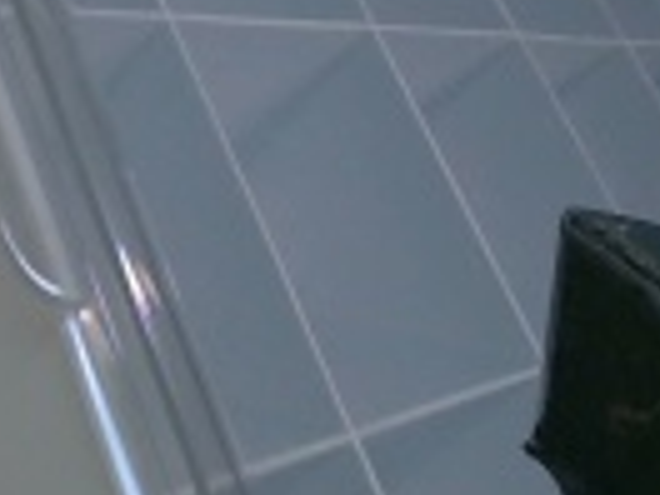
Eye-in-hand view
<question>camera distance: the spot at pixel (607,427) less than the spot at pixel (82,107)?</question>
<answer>Yes.</answer>
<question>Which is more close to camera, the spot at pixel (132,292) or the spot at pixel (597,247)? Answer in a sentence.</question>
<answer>Between the spot at pixel (132,292) and the spot at pixel (597,247), the one that comes first in depth is the spot at pixel (597,247).</answer>
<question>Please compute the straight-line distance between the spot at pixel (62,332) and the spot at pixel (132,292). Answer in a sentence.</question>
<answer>Between the spot at pixel (62,332) and the spot at pixel (132,292), the distance is 0.4 in.</answer>
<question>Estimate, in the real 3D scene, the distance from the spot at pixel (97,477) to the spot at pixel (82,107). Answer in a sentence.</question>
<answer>Between the spot at pixel (97,477) and the spot at pixel (82,107), the distance is 1.7 in.</answer>
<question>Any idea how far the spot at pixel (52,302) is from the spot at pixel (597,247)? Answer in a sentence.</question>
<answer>The actual distance between the spot at pixel (52,302) and the spot at pixel (597,247) is close to 2.3 in.</answer>
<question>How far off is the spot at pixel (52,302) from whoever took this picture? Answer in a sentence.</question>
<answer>The spot at pixel (52,302) is at a depth of 4.7 in.</answer>
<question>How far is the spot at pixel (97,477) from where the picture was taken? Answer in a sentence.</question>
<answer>Relative to the camera, the spot at pixel (97,477) sits at a depth of 4.8 in.</answer>
